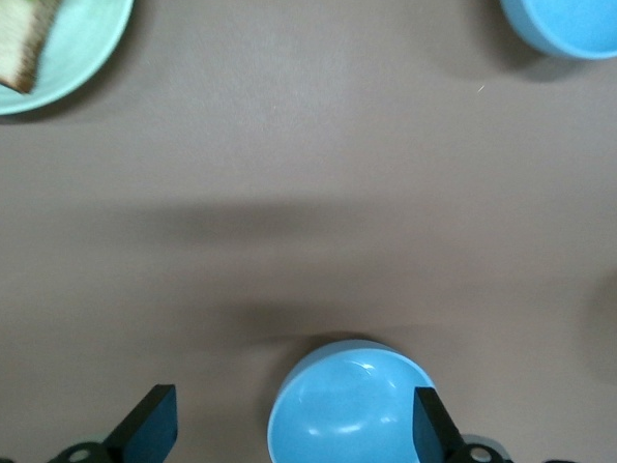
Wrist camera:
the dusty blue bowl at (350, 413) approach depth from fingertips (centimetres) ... 18
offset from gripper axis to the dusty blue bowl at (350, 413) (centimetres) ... right 3; down 10
